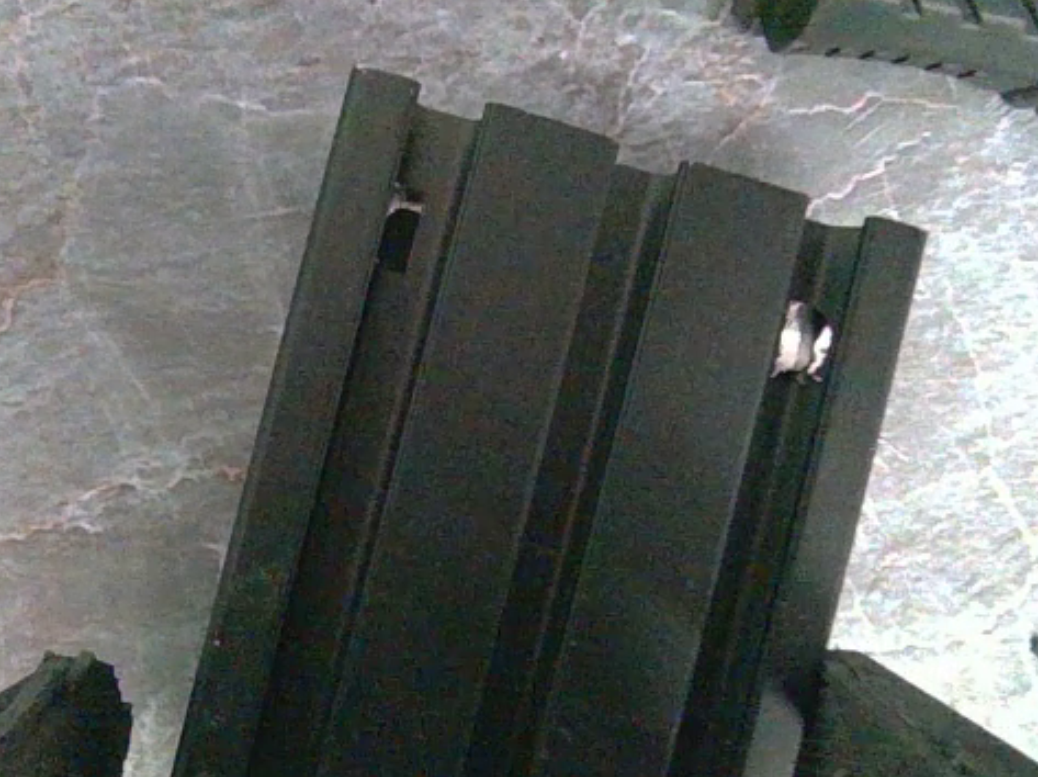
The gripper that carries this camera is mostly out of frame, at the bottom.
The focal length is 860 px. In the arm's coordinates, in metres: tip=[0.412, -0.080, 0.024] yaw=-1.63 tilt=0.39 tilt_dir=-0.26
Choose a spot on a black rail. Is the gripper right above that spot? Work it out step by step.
Black rail: at (558, 519)
Going straight down, the gripper lands at: (466, 738)
Error right in the image ≈ 0.007 m
Error up in the image ≈ 0.026 m
Image right, in the arm's axes = (cos(yaw), sin(yaw)) = (cos(-1.63), sin(-1.63)) = (-0.059, -0.998)
Image up, in the arm's axes = (-sin(yaw), cos(yaw)) = (0.998, -0.059)
Move = error right × image right + error up × image up = 0.007 × (-0.059, -0.998) + 0.026 × (0.998, -0.059) = (0.026, -0.009) m
Target = tip + move = (0.412, -0.080) + (0.026, -0.009) = (0.438, -0.089) m
Length of the move = √(0.026² + (-0.009)²) = 0.028 m
Lined up (within 0.02 m)? 0.028 ≥ 0.02, so no
